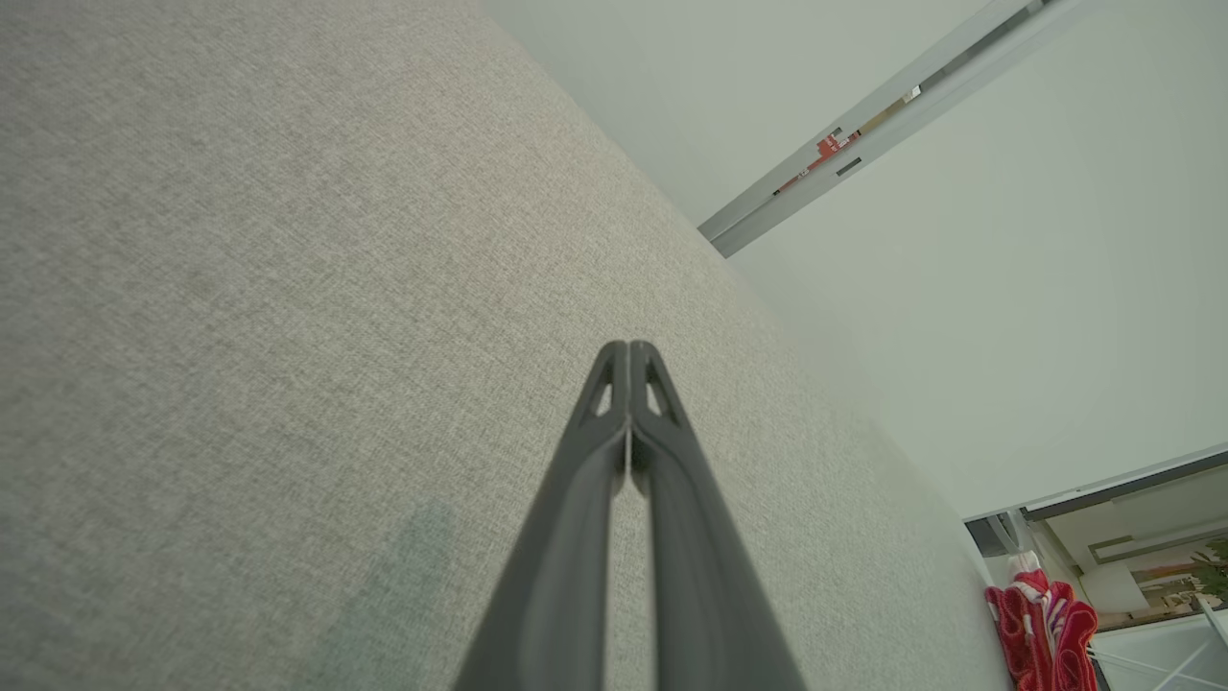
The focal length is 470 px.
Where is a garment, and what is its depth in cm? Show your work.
Location: (1042, 624)
Edges: (994, 620), (1098, 620)
Apparent span = 1098 − 994 = 104 px
True span ≈ 9.3 cm
Depth = focal length × true span ÷ apparent span = 470 × 9.3 ÷ 104 = 42.0 cm
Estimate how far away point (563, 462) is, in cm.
7.3
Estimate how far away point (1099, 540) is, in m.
3.471
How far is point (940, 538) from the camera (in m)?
0.474
